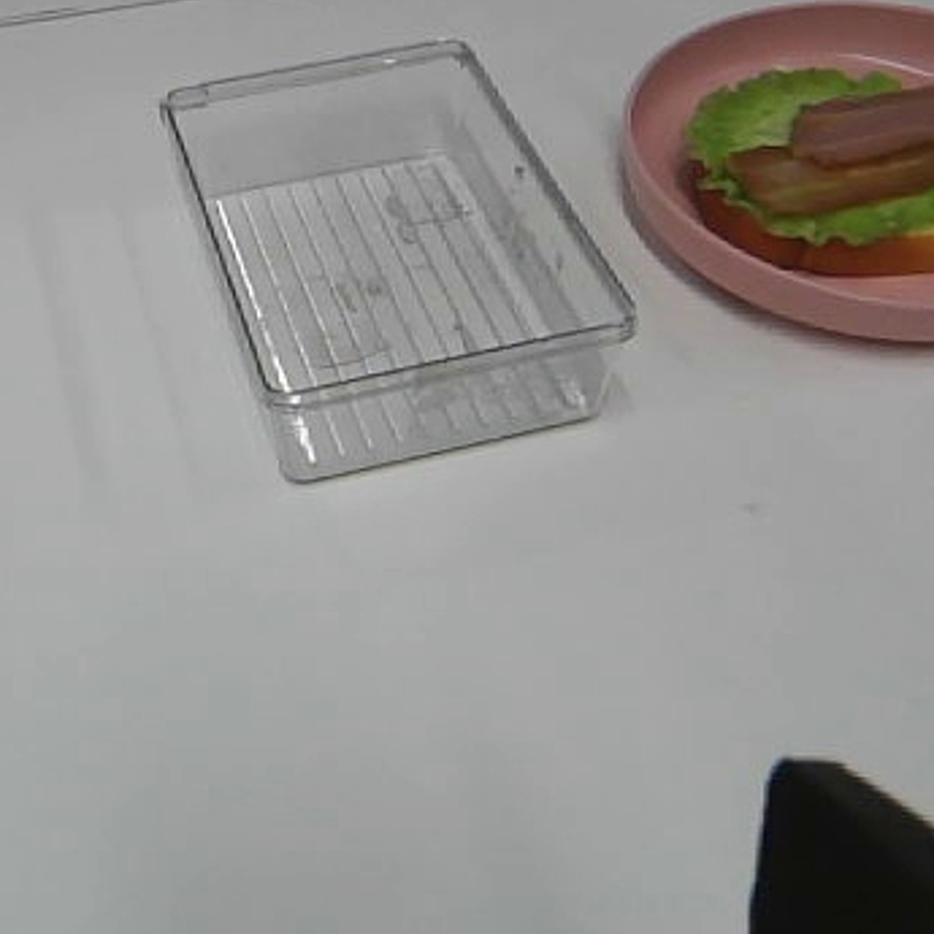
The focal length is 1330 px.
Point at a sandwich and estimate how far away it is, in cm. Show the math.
Pixel: (835, 174)
Opposite edges: (890, 274), (908, 91)
Size in the image = √((908 - 890)² + (274 - 91)²) = 184 px
Actual size ≈ 7.7 cm
Distance from the camera = focal length · actual size / size in the image = 1330 · 7.7 / 184 = 55.7 cm
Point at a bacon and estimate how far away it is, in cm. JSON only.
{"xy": [859, 128], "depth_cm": 52.7}
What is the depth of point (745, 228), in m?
0.529
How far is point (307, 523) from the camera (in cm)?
46.1
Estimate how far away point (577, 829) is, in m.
0.385
